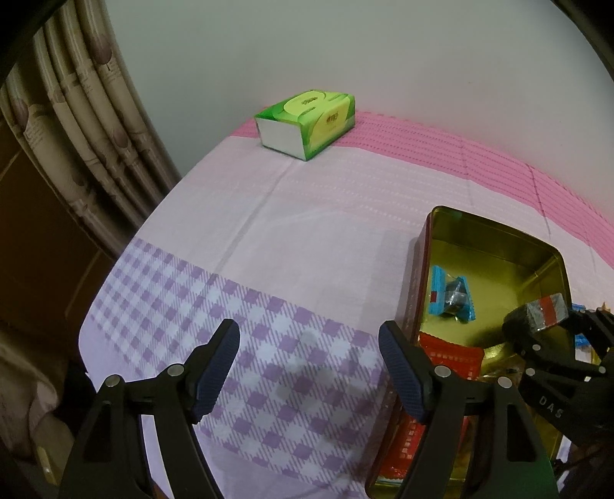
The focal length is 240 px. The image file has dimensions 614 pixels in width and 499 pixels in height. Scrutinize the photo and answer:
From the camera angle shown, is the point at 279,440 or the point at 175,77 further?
the point at 175,77

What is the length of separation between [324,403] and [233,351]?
101mm

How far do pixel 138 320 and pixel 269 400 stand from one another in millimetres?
173

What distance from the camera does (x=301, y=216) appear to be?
256 millimetres

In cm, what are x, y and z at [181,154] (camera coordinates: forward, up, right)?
(73.6, 39.6, -47.3)

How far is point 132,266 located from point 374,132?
1.369 feet

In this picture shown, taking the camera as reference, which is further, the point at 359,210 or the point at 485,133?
the point at 485,133

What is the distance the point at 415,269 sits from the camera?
0.682 feet

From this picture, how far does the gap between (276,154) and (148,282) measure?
25.2cm

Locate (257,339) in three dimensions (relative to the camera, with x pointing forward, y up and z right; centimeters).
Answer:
(18.9, -6.8, -4.2)

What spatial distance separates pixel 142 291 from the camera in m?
0.23

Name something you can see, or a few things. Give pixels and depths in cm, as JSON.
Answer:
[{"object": "green tissue box", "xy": [307, 123], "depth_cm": 27.0}, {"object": "tabletop", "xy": [307, 215], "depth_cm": 25.6}, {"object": "checked tablecloth", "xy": [269, 292], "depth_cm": 21.2}, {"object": "plain pale grey-white wall", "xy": [345, 58], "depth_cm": 30.7}]

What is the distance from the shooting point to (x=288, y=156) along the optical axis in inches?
12.72

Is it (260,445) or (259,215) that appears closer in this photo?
(260,445)

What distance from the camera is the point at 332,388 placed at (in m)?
0.16

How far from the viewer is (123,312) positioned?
0.22m

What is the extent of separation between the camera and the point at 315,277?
0.21 metres

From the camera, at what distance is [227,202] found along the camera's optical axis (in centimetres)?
28.4
